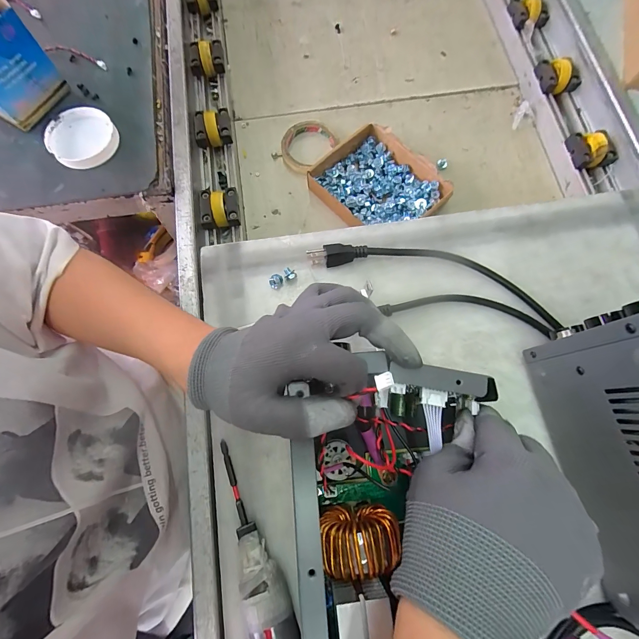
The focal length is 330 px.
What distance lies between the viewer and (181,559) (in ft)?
1.21

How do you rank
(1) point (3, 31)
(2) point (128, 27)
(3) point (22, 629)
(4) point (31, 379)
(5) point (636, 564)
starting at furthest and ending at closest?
(2) point (128, 27) → (1) point (3, 31) → (5) point (636, 564) → (4) point (31, 379) → (3) point (22, 629)

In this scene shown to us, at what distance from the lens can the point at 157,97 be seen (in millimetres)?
479

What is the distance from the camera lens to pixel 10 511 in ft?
0.66

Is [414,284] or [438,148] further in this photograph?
[438,148]

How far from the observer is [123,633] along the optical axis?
0.27 meters

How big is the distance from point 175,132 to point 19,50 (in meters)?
0.18

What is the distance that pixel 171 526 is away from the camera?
0.35 m

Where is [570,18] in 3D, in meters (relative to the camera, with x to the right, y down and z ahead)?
(0.404, -0.483, 0.534)

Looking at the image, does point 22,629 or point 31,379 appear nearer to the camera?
point 22,629

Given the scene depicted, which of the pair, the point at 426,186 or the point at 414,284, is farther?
the point at 426,186

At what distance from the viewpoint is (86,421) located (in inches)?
11.58

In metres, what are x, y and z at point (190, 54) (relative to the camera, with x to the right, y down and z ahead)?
(-0.209, -0.428, 0.537)

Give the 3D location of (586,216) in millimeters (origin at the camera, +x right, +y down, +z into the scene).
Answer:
(344, -133, 428)

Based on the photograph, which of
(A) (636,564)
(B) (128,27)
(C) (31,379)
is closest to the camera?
(C) (31,379)

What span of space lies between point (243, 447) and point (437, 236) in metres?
0.34

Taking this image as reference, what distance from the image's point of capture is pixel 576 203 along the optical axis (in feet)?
1.43

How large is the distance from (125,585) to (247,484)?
0.408 feet

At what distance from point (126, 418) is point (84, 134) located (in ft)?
1.31

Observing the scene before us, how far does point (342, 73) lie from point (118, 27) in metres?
0.36

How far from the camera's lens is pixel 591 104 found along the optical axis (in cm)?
51.9

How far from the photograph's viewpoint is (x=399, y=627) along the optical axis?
154mm

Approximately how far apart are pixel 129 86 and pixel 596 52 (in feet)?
2.31
